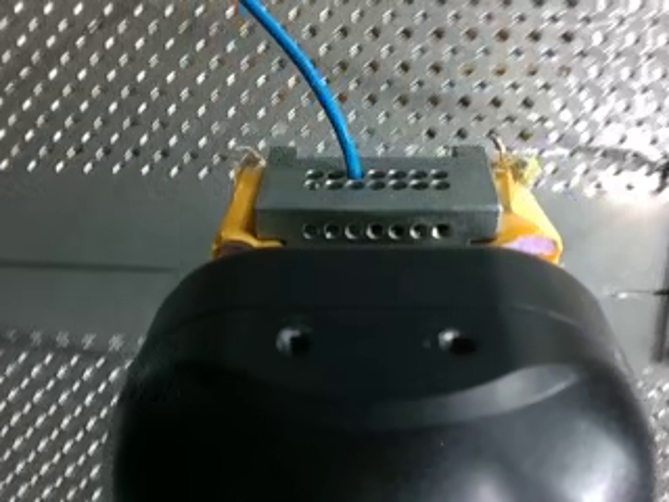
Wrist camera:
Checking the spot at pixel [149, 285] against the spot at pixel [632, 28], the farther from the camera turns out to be the spot at pixel [149, 285].
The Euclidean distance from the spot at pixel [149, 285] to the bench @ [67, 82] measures 14.6 centimeters.
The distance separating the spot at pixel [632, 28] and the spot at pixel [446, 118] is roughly 12.4 centimeters.
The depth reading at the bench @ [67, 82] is 42.4 centimeters.
